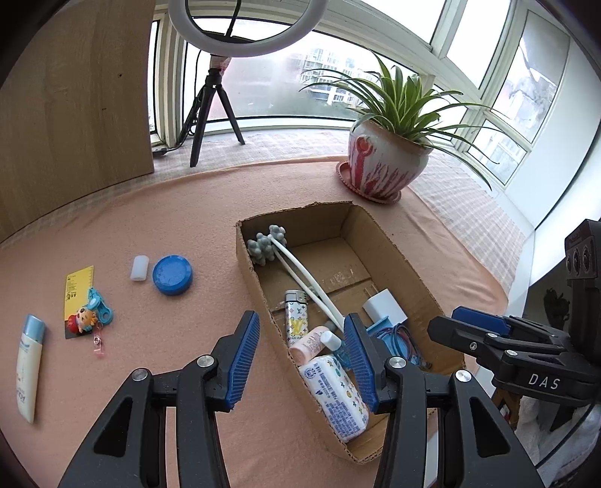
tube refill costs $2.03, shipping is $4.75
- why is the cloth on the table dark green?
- It isn't, it's a peachy pink.
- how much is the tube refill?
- $2.03
- Tell me the distance between the pink bottle at (x=310, y=344) and the tissue pack at (x=334, y=394). (Unit: cm) Answer in a sentence.
- The real-world distance between the pink bottle at (x=310, y=344) and the tissue pack at (x=334, y=394) is approximately 5.0 centimetres.
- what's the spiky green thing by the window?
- It's a potted plant with long, narrow leaves.
- Of the patterned lighter at (x=297, y=319) and the tissue pack at (x=334, y=394), which is a longer way from the camera? Answer in a sentence.
- Of the two, the patterned lighter at (x=297, y=319) and the tissue pack at (x=334, y=394), the farther is the patterned lighter.
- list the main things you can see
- cardboard box, potted plant, tripod, ring light, white tube, blue round lid, yellow card, black grippers
